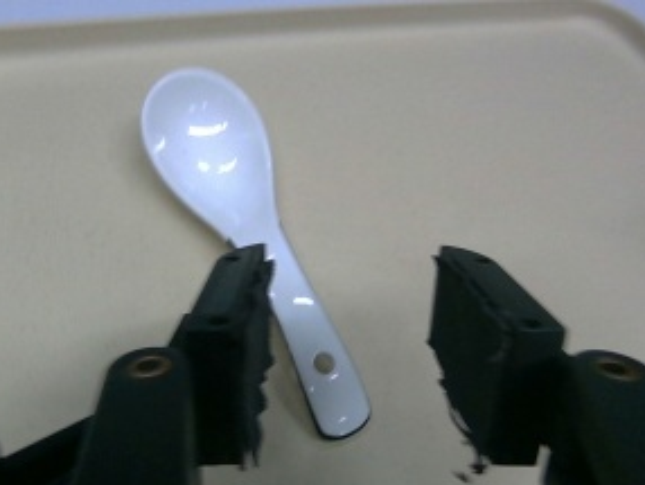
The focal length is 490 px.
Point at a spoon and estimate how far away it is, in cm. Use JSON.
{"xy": [246, 192], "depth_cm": 17.2}
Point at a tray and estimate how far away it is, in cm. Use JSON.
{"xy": [560, 145], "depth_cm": 23.3}
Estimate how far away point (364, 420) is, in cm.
14.3
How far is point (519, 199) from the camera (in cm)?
20.8
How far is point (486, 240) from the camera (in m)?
0.192
